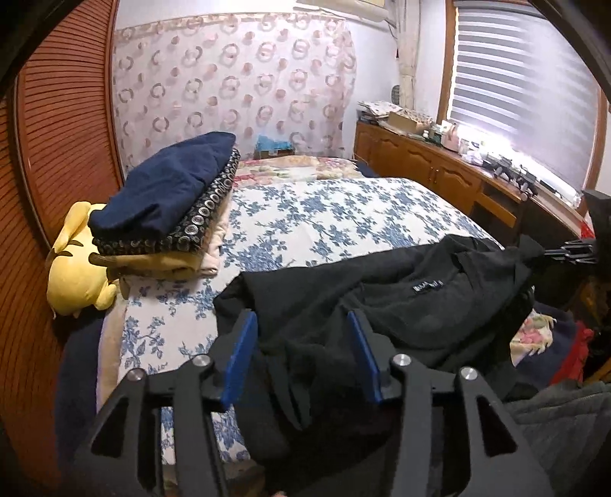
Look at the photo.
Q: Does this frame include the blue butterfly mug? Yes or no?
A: no
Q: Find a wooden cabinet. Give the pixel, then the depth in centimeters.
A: 438,161, 138 cm
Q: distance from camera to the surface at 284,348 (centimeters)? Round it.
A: Maybe 19 cm.
